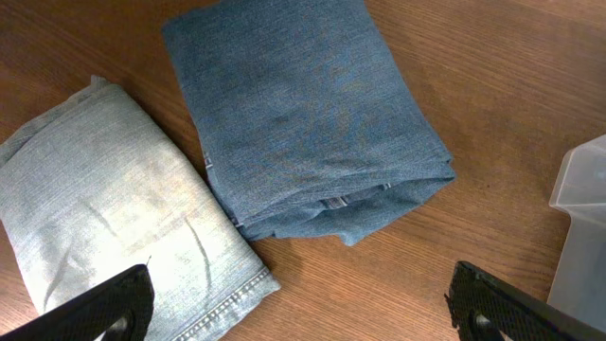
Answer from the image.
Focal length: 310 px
In the depth comparison of pixel x=447, y=147 and pixel x=49, y=211, the closer one is pixel x=49, y=211.
The distance between the lens and pixel x=68, y=160 is 26 cm.
Pixel x=34, y=251 lies at roughly 25 cm from the camera.
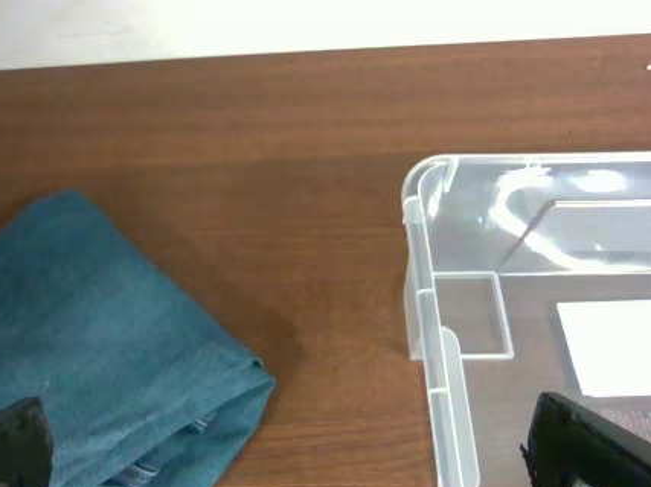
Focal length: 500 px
In the depth comparison of pixel x=383, y=41 and pixel x=5, y=466, the closer one is pixel x=5, y=466.
The distance between the lens and pixel x=415, y=151 is 47 cm.
Pixel x=141, y=297 lies at roughly 34 cm from the camera.
